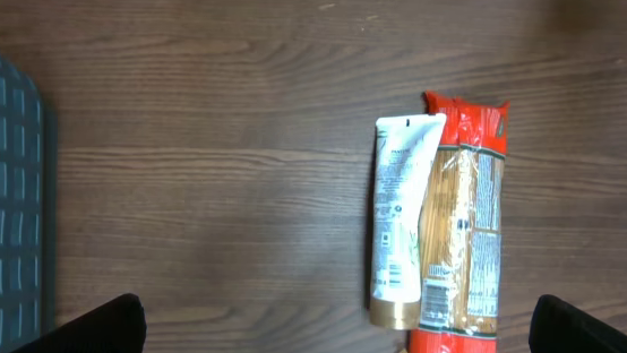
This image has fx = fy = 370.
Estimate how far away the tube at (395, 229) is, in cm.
36.3
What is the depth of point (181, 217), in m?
0.38
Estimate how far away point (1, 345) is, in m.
0.28
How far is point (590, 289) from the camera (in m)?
0.40
